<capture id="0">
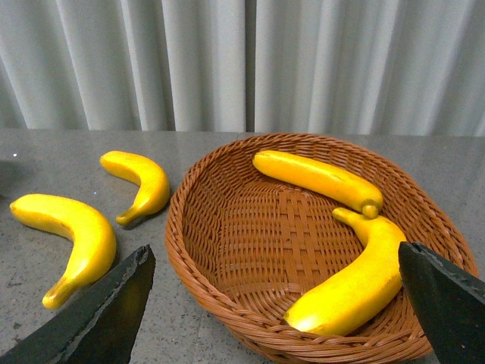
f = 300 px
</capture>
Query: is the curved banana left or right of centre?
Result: right
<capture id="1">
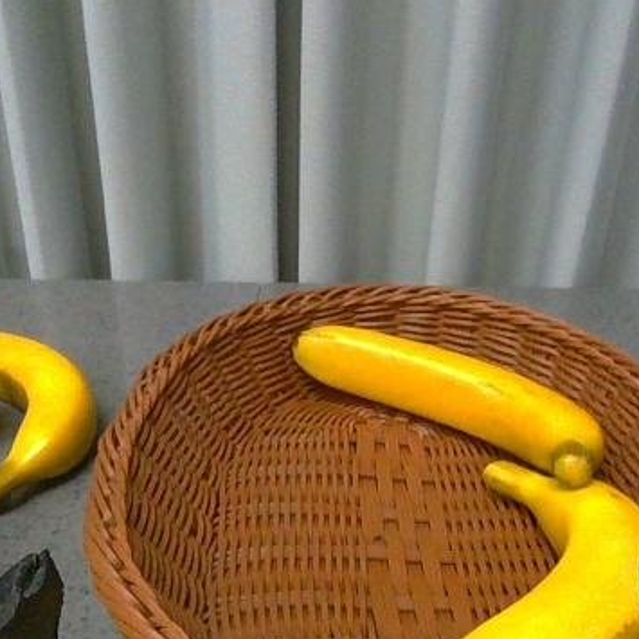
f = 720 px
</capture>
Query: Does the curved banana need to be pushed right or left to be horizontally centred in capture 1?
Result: left
